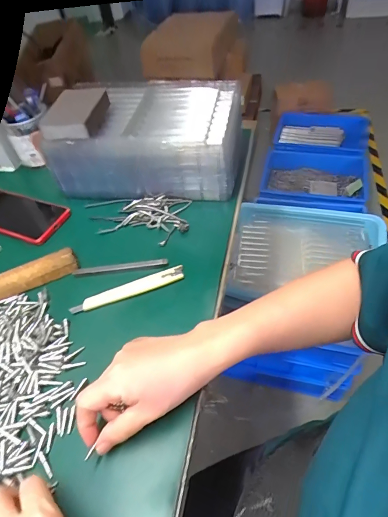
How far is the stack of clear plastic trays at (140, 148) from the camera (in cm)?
55.4
